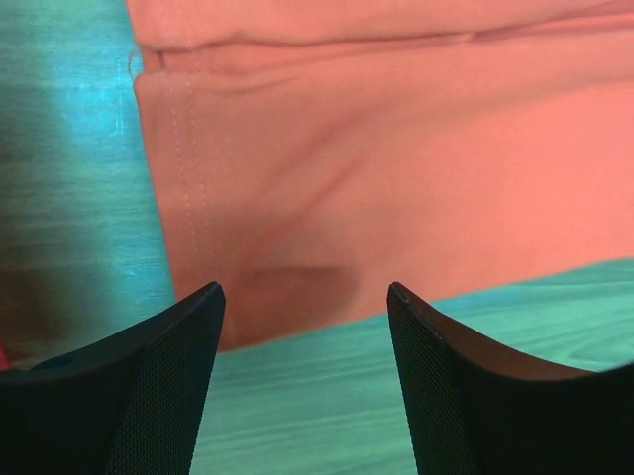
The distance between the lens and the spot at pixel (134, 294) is 162 millimeters.
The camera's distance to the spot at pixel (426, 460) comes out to 95 millimeters.
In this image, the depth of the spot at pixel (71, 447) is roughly 62 millimeters.
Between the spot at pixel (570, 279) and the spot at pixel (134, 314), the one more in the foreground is the spot at pixel (134, 314).
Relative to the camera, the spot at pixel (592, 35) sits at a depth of 161 millimeters.
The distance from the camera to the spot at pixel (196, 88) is 138 millimeters.
